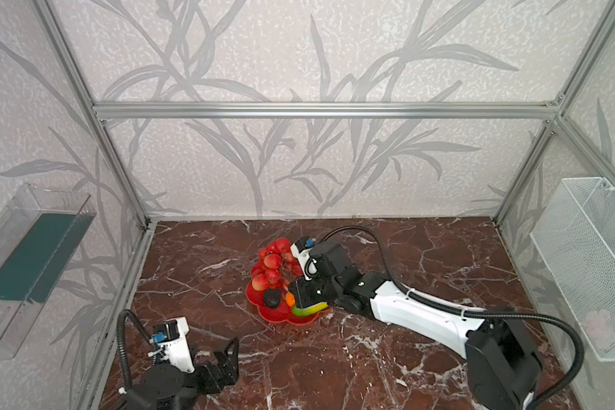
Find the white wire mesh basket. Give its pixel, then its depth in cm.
(609, 290), 81.3 cm
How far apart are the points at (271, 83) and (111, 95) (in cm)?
40.8
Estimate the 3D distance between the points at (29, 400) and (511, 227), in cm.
139.0
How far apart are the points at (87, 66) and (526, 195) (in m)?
1.254
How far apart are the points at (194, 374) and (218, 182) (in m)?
0.703
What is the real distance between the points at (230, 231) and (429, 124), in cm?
67.3
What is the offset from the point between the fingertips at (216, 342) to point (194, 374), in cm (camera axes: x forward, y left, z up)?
-10.4, 1.3, -2.7
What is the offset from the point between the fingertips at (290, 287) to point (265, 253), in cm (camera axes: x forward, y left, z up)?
5.0, 6.5, 8.2
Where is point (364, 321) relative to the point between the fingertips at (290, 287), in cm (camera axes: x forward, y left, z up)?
10.6, -19.4, -10.1
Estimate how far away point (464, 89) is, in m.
0.952
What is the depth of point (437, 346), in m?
0.952
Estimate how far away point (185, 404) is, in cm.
58.0
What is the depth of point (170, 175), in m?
1.137
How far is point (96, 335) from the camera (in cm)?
101.5
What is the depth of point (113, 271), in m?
1.114
